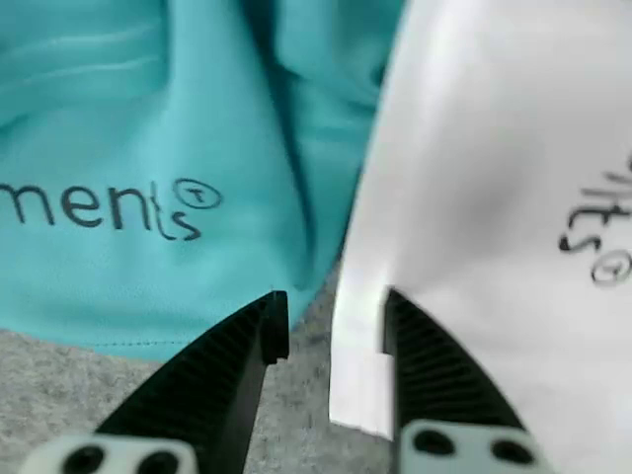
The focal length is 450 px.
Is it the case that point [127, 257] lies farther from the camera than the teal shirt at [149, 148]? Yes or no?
Yes
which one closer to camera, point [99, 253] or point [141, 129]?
Point [141, 129]
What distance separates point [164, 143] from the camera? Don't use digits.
One hundred twelve millimetres
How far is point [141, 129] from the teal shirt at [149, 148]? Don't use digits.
Five millimetres
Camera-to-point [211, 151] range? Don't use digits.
One hundred twelve millimetres
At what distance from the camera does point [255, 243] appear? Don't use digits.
One hundred thirty-two millimetres
